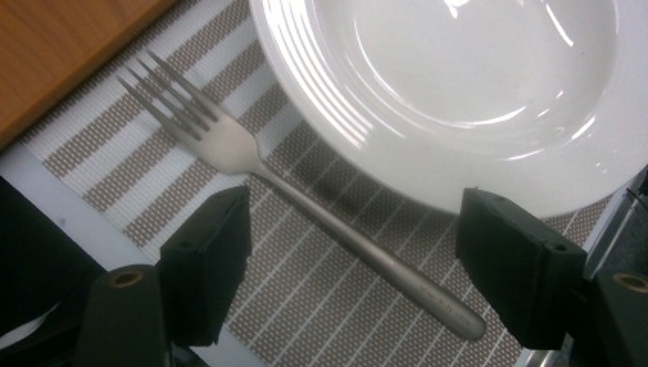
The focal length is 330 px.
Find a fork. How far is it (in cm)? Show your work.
Location: (210, 133)
Edge pixels: (129, 67), (463, 337)
Apparent size = sqrt((463 - 129)**2 + (337 - 67)**2) = 429 px
Real size ~ 20.0 cm
Depth = focal length * real size / apparent size = 330 * 20.0 / 429 = 15.4 cm
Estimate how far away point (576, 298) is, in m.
0.065
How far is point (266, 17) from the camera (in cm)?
13.0
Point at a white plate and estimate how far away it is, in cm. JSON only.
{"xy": [462, 94], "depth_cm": 17.3}
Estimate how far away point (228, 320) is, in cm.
14.3
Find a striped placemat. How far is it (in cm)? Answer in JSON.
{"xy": [318, 314], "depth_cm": 14.8}
